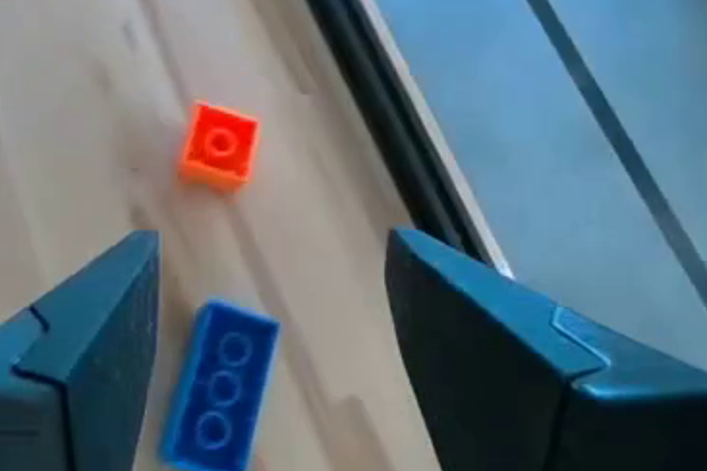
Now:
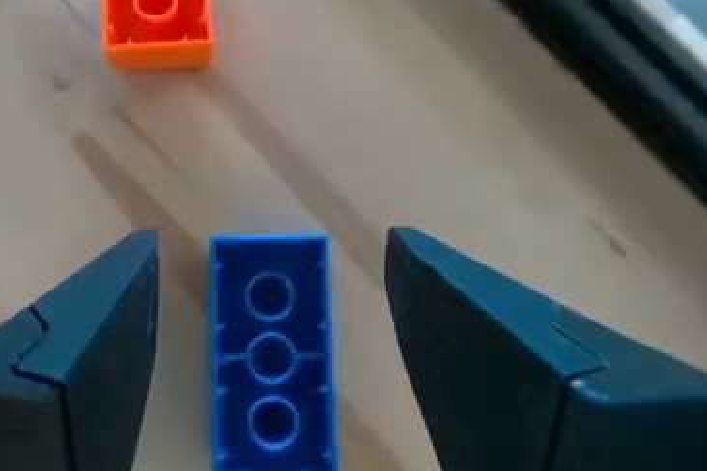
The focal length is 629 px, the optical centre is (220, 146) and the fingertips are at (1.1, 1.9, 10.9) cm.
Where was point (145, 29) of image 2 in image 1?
[209, 158]
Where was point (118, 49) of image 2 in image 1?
[189, 164]
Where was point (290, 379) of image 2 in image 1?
[232, 405]
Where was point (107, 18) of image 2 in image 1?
[189, 142]
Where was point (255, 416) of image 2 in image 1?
[203, 423]
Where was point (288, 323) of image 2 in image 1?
[242, 368]
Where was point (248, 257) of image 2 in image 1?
[228, 320]
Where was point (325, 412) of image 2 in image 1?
[247, 433]
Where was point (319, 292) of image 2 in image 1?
[265, 356]
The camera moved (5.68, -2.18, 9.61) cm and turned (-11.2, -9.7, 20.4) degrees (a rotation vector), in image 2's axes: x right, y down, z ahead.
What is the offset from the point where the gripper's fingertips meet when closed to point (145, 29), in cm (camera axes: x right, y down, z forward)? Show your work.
Match in image 1: (209, 158)
Lens distortion: small
Without the rotation = (209, 158) rotated by (11.2, 9.7, -20.4) degrees = (298, 20)
Shift in x = 298 - 145 = 153 px
Pixels from centre = 298 - 220 = 78 px
Depth = (focal length * move right - pixels from centre * move ahead) / shift = (629 * 5.68 - 78 * 9.61) / 153 = (3572.72 - 749.58) / 153 = 2823.14 / 153 = 18.5 cm
Right of the camera = (x - centre x) * depth / focal length = (145 - 220) * 18.5 / 629 = -2.2 cm
Down from the camera = (y - centre y) * depth / focal length = (29 - 146) * 18.5 / 629 = -3.4 cm
Offset = (right, down, depth) - fingertips = (-2.2, -3.4, 18.5) - (1.1, 1.9, 10.9) = (-3.3, -5.3, 7.6) cm
Would closing now pinch that exact spot? no
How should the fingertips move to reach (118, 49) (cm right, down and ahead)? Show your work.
Match in image 1: (189, 164)
Lens distortion: small
Without the rotation = (189, 164) rotated by (11.2, 9.7, -20.4) degrees = (281, 33)
Shift in x = 281 - 118 = 163 px
Pixels from centre = 281 - 220 = 61 px
Depth = (focal length * move right - pixels from centre * move ahead) / shift = (629 * 5.68 - 61 * 9.61) / 163 = (3572.72 - 586.21) / 163 = 2986.51 / 163 = 18.3 cm
Right of the camera = (x - centre x) * depth / focal length = (118 - 220) * 18.3 / 629 = -3.0 cm
Down from the camera = (y - centre y) * depth / focal length = (49 - 146) * 18.3 / 629 = -2.8 cm
Offset = (right, down, depth) - fingertips = (-3.0, -2.8, 18.3) - (1.1, 1.9, 10.9) = (-4.1, -4.7, 7.4) cm
Would closing now pinch that exact spot? no
